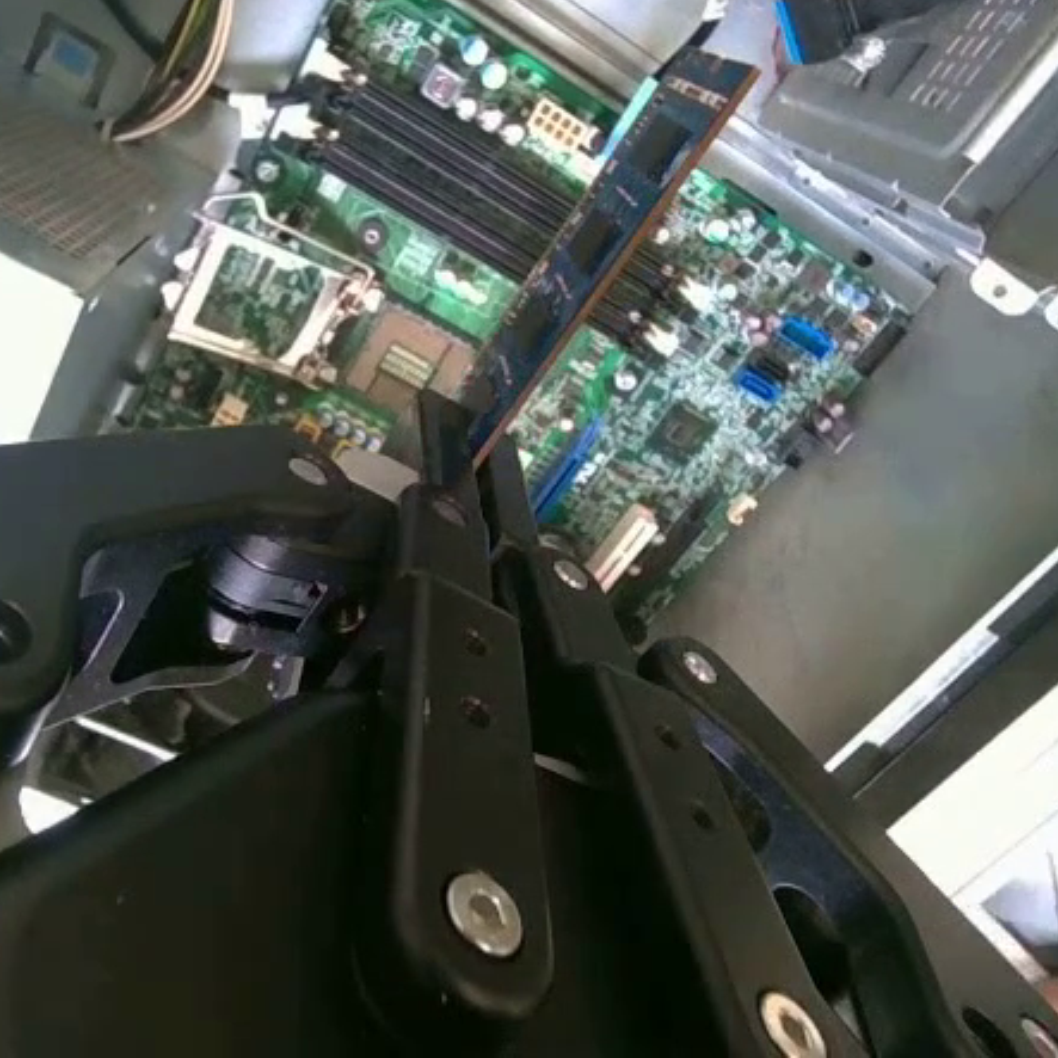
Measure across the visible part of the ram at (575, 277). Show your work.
Actual size ≈ 6.5 cm
Opposite edges: (471, 438), (718, 58)
Apparent size = sqrt((718 - 471)^2 + (438 - 58)^2) = 453 px
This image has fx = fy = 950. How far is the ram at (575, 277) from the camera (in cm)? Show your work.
Depth = focal length * actual size / apparent size = 950 * 6.5 / 453 = 13.6 cm
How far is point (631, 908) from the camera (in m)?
0.075
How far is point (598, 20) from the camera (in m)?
0.326
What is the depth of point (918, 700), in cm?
25.5
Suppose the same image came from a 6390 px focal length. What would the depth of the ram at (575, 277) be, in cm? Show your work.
Depth = focal length * actual size / apparent size = 6390 * 6.5 / 453 = 91.7 cm
